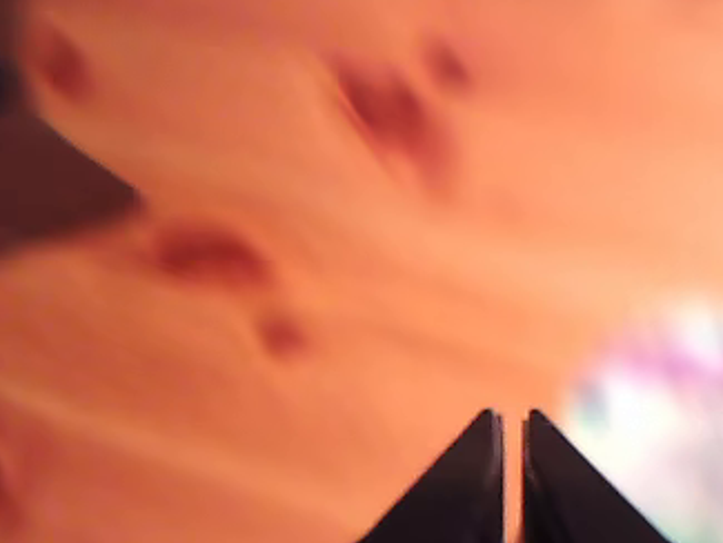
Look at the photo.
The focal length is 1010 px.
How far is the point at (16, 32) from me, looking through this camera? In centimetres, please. 42 centimetres
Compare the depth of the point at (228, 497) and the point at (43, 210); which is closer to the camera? The point at (228, 497)
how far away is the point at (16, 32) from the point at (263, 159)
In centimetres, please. 13 centimetres
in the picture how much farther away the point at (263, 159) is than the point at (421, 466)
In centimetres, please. 6 centimetres
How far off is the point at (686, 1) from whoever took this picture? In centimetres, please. 34 centimetres
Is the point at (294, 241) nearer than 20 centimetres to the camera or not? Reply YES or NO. NO
